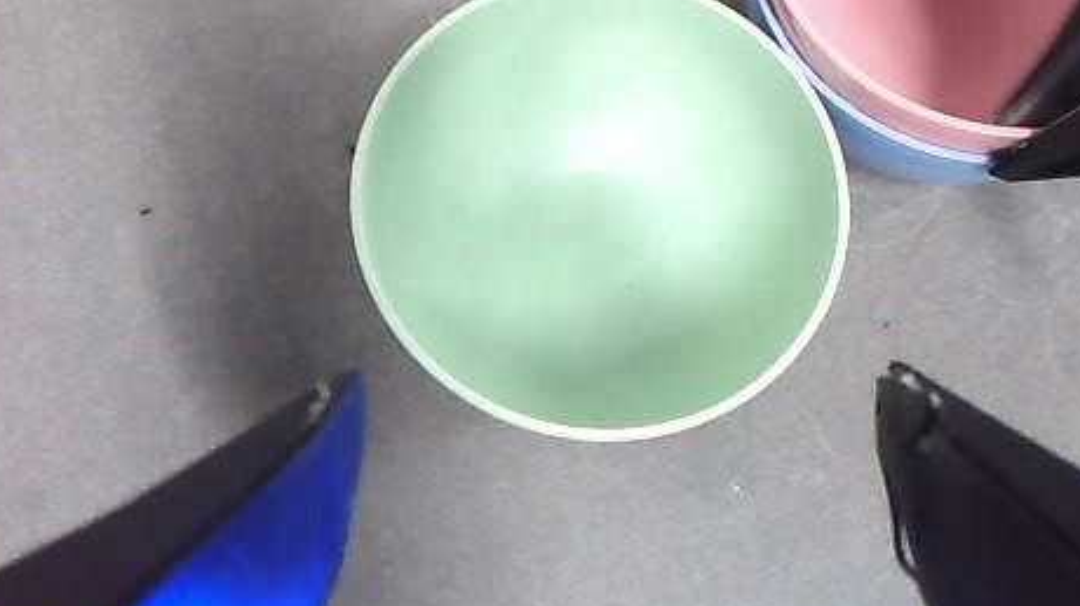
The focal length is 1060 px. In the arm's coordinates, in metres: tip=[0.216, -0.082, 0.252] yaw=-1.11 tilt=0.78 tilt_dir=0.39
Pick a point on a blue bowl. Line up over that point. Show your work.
Blue bowl: at (891, 151)
Where the gripper would land: (576, 588)
Offset right in the picture ≈ 0.100 m
Offset up in the picture ≈ 0.131 m
Picture right, in the arm's axes = (cos(yaw), sin(yaw)) = (cos(-1.11), sin(-1.11)) = (0.445, -0.896)
Picture up, in the arm's axes = (-sin(yaw), cos(yaw)) = (0.896, 0.445)
Move = offset right × picture right + offset up × picture up = 0.100 × (0.445, -0.896) + 0.131 × (0.896, 0.445) = (0.162, -0.031) m
Goal = tip + move = (0.216, -0.082) + (0.162, -0.031) = (0.378, -0.113) m
Distance to move = √(0.162² + (-0.031)²) = 0.165 m
Lined up before moving (within 0.02 m)? 0.165 ≥ 0.02, so no
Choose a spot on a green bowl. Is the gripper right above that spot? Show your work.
Green bowl: at (602, 219)
Where the gripper would land: (576, 588)
Offset right in the picture ≈ 0.007 m
Offset up in the picture ≈ 0.126 m
Picture right, in the arm's axes = (cos(yaw), sin(yaw)) = (cos(-1.11), sin(-1.11)) = (0.445, -0.896)
Picture up, in the arm's axes = (-sin(yaw), cos(yaw)) = (0.896, 0.445)
Move = offset right × picture right + offset up × picture up = 0.007 × (0.445, -0.896) + 0.126 × (0.896, 0.445) = (0.116, 0.050) m
Goal = tip + move = (0.216, -0.082) + (0.116, 0.050) = (0.332, -0.032) m
Distance to move = √(0.116² + 0.050²) = 0.126 m
Lined up (within 0.02 m)? 0.126 ≥ 0.02, so no
